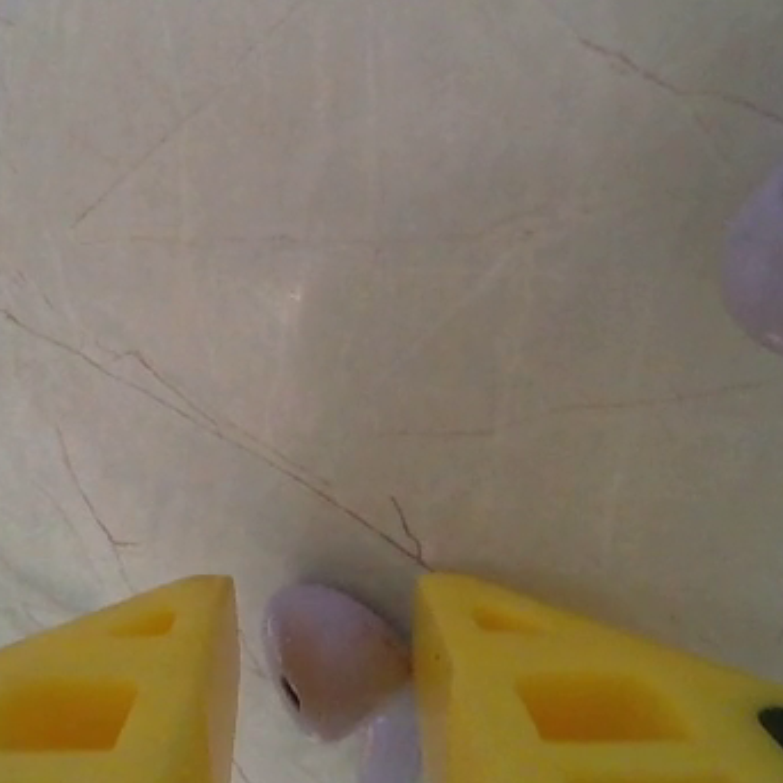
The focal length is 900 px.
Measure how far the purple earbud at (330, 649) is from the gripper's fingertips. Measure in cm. I estimate 0.3 cm.
